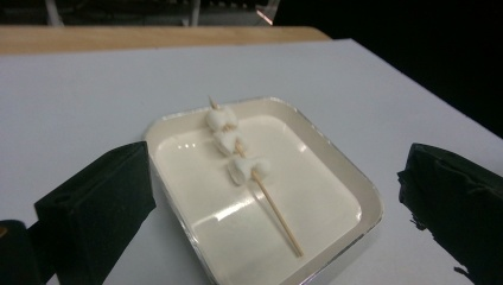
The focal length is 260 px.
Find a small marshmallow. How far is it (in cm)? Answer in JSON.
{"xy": [225, 138], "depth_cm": 20.2}
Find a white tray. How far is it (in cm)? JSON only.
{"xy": [324, 192], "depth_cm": 21.4}
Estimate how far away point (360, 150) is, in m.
0.271
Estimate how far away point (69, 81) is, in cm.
22.9
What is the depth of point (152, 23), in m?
1.660
